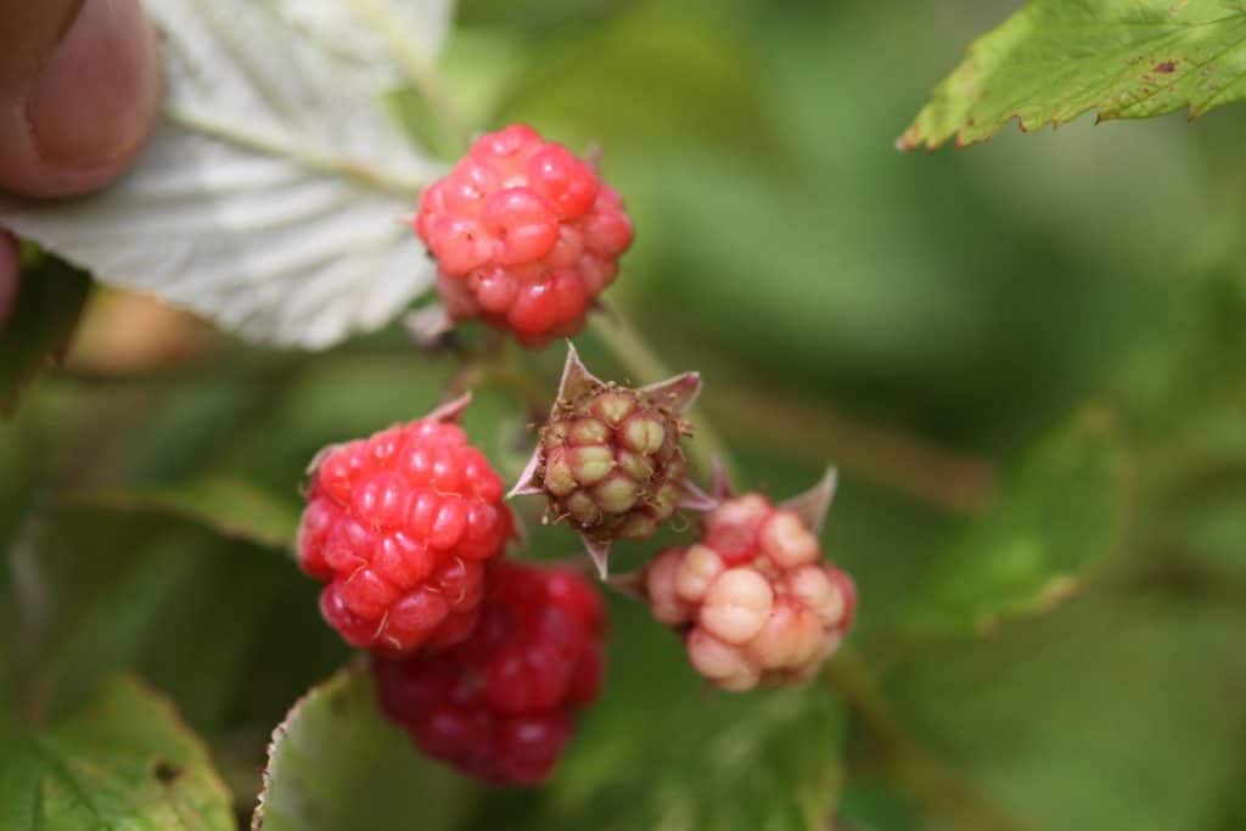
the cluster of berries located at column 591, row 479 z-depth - 0.143 m
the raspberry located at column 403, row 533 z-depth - 0.149 m
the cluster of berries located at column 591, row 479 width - 0.037 m
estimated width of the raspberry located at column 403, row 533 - 0.014 m
